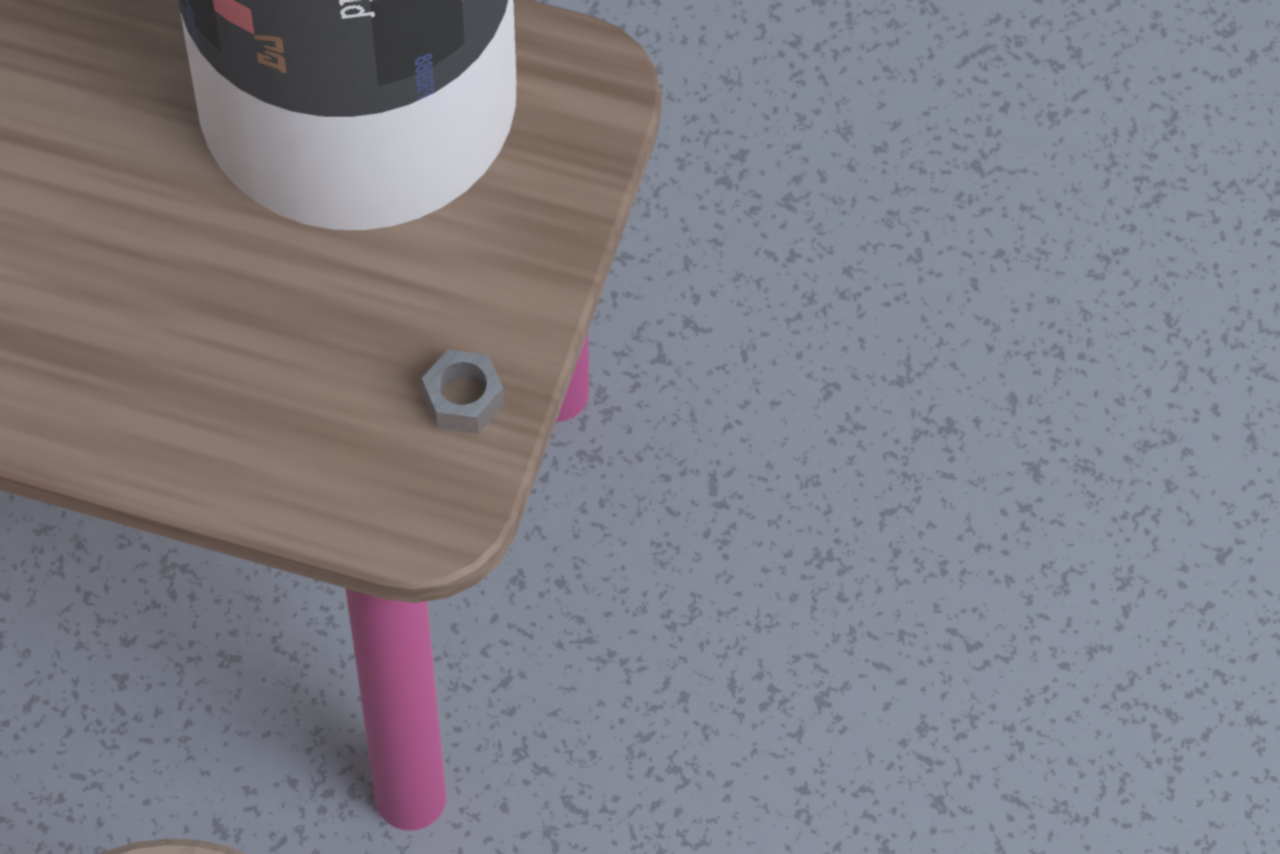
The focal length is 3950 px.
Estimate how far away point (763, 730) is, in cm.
83.3
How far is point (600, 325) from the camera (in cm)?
87.6
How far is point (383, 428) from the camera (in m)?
0.711
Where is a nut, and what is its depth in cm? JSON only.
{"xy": [461, 370], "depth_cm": 71.3}
